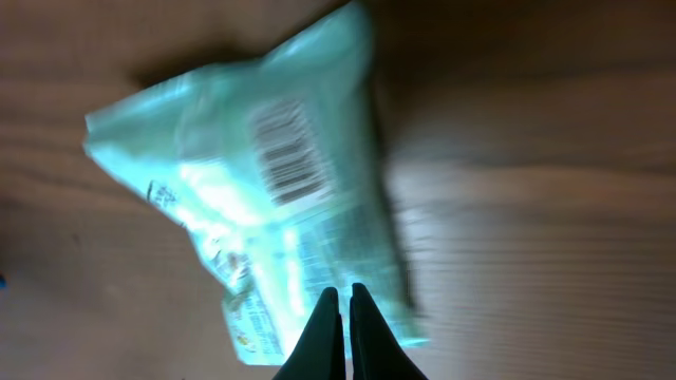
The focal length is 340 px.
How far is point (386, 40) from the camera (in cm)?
9.0
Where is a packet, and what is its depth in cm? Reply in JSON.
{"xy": [238, 144], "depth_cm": 9.7}
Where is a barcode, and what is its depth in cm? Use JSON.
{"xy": [294, 173], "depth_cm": 10.0}
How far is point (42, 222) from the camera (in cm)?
16.3
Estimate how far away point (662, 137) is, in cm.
9.0
